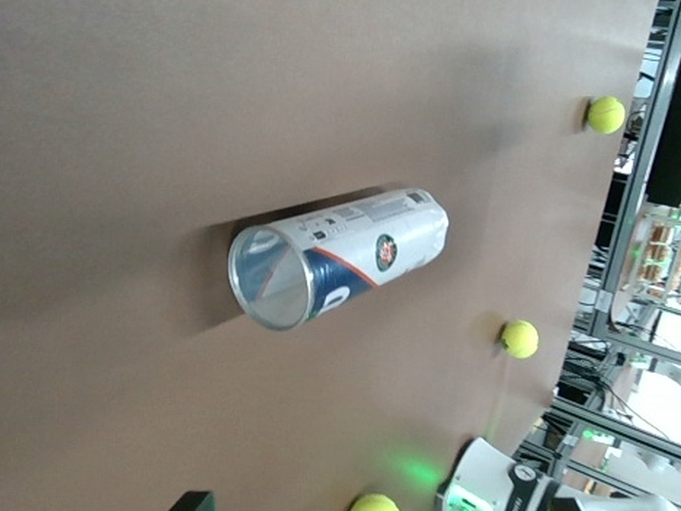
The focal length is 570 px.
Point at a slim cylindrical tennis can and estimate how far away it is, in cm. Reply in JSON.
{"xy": [301, 265], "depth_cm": 37.6}
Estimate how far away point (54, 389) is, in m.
0.316
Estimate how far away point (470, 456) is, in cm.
104.1
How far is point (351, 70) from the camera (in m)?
0.451
